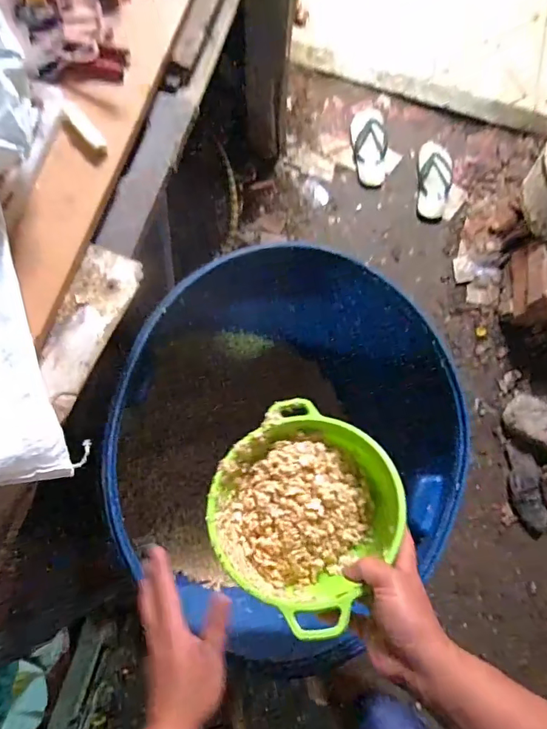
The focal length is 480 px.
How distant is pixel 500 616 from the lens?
4.033 ft

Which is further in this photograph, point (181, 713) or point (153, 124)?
point (153, 124)

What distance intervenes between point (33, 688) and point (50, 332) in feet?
3.076

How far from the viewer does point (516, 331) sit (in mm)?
1404

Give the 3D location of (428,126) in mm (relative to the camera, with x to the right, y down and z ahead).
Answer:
(524, -805, 1671)

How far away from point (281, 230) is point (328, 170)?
0.897ft

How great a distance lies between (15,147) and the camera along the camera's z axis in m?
0.469

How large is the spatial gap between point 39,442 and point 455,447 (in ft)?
1.922

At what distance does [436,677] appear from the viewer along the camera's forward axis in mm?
384

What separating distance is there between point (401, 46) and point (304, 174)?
1139mm

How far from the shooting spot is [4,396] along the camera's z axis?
455 mm

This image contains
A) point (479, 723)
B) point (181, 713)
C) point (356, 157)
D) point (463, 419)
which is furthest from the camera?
point (356, 157)

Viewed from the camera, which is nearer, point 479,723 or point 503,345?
point 479,723

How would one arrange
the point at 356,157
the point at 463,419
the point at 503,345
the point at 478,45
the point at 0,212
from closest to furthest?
1. the point at 0,212
2. the point at 463,419
3. the point at 503,345
4. the point at 356,157
5. the point at 478,45

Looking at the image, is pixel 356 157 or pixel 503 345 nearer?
pixel 503 345

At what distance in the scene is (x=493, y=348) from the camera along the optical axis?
1.435m

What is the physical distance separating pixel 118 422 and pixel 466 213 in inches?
53.55

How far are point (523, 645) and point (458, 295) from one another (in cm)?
97.4

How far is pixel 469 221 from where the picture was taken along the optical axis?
1548mm

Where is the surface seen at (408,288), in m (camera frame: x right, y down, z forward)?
(0.418, -0.233, 1.498)

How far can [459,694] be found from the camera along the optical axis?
0.375m

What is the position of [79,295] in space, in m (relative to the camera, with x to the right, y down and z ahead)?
(-0.218, -0.076, 0.534)

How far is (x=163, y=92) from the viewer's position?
0.646 m
